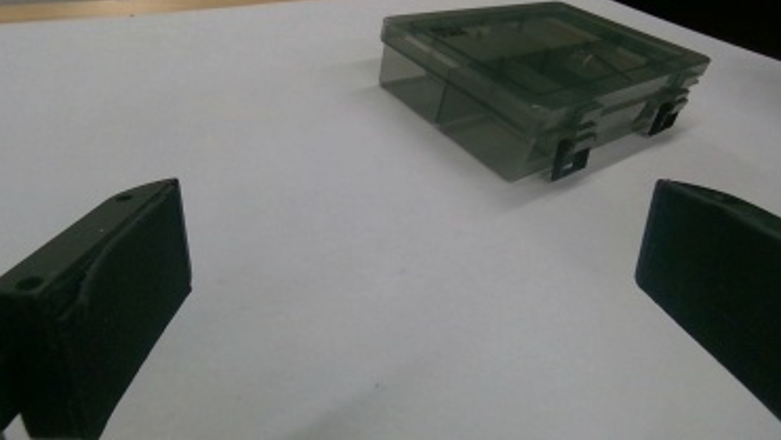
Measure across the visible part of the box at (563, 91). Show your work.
Physical span ≈ 20.2 cm
Edges: (390, 91), (687, 91)
Apparent span = 687 - 390 = 297 px
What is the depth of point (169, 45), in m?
0.325
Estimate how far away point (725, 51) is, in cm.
50.4
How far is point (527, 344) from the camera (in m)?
0.170
